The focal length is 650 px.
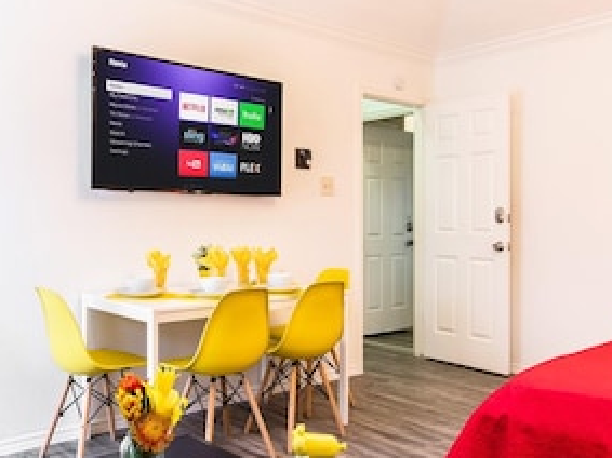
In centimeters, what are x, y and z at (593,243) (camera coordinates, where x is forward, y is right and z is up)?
(451, 198, -10)

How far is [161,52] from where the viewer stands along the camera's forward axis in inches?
147

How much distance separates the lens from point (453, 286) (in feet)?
16.9

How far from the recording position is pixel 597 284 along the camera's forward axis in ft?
14.7

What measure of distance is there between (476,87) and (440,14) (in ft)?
2.11

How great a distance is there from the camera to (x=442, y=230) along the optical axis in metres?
5.23

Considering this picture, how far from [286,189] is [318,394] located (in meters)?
1.42

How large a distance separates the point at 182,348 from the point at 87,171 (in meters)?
1.19

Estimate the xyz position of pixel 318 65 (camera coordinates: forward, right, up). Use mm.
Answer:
(4565, 85, 1141)

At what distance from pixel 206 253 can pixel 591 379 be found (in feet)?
6.88

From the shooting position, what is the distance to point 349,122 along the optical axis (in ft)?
15.6

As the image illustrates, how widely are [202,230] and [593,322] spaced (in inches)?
108

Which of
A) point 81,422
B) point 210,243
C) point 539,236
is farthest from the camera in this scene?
point 539,236

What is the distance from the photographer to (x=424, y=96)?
536cm

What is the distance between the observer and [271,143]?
4.17 metres

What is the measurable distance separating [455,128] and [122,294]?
2995 mm

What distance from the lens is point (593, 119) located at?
452cm

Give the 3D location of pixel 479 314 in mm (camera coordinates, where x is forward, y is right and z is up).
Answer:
(4950, 1314, -656)

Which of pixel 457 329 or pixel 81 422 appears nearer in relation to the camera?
pixel 81 422

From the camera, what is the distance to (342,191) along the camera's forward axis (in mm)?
4723

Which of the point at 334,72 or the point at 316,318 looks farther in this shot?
the point at 334,72

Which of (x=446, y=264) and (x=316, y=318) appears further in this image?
(x=446, y=264)

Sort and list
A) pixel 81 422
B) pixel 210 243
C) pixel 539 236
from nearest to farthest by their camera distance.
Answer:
pixel 81 422 < pixel 210 243 < pixel 539 236
